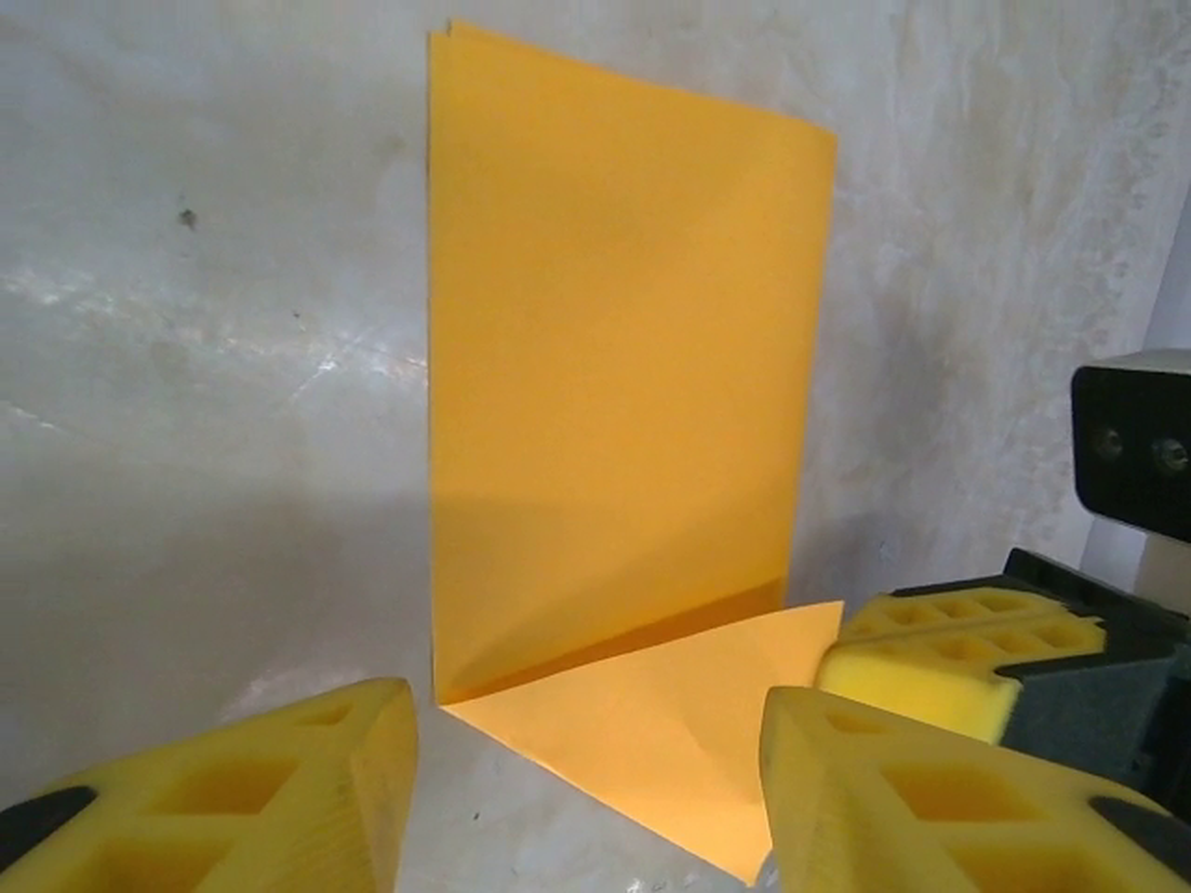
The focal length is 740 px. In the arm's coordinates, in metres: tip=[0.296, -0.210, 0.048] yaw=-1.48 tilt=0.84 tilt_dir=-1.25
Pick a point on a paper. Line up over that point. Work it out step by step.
Paper: pixel (629, 227)
Where the gripper would land: (428, 625)
Gap right in the image ≈ 0.045 m
Gap up in the image ≈ 0.061 m
Image right, in the arm's axes = (cos(yaw), sin(yaw)) = (cos(-1.48), sin(-1.48)) = (0.091, -0.996)
Image up, in the arm's axes = (-sin(yaw), cos(yaw)) = (0.996, 0.091)
Move = gap right · image right + gap up · image up = 0.045 · (0.091, -0.996) + 0.061 · (0.996, 0.091) = (0.065, -0.039) m
New position = tip + move = (0.296, -0.210) + (0.065, -0.039) = (0.361, -0.249) m
Length of the move = √(0.065² + (-0.039)²) = 0.076 m
Lined up already (within 0.02 m)? 0.076 ≥ 0.02, so no
